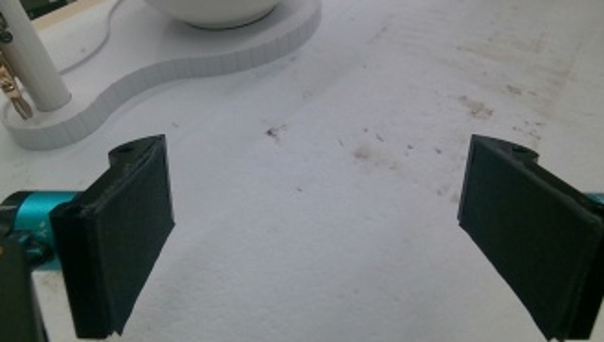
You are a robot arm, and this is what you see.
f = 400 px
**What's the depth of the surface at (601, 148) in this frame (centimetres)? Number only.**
20.6

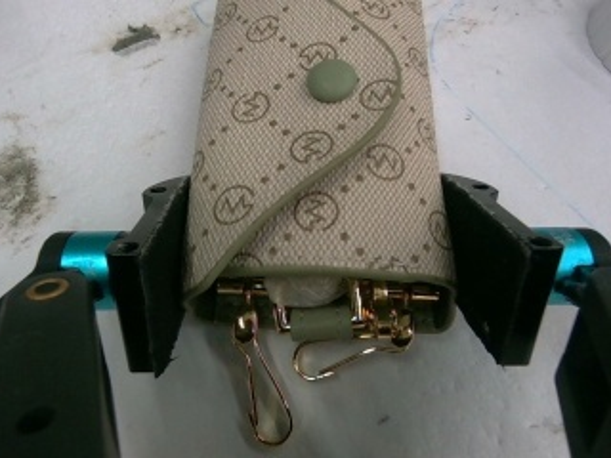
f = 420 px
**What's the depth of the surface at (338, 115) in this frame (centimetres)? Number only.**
8.3

